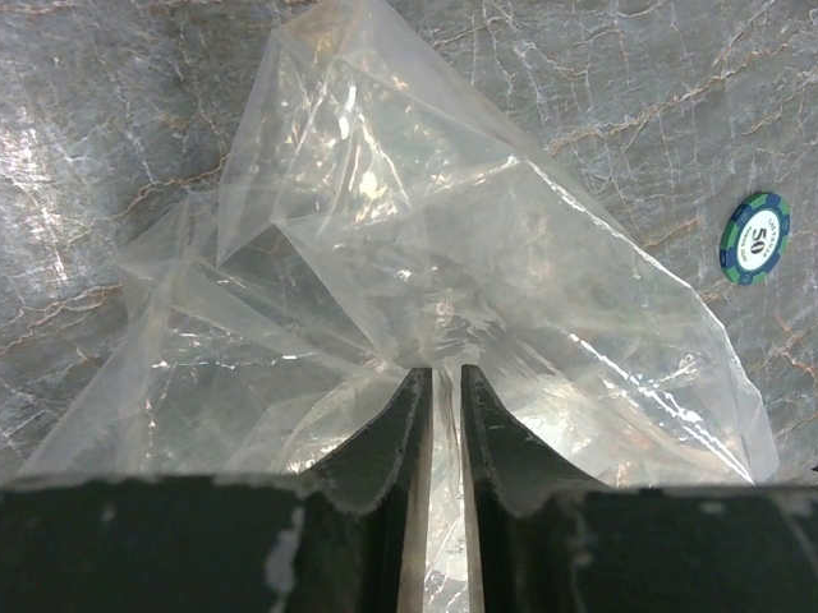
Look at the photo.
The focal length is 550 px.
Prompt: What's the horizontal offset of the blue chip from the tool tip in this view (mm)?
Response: right by 130

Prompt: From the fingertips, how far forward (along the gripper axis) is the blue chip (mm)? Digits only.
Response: 91

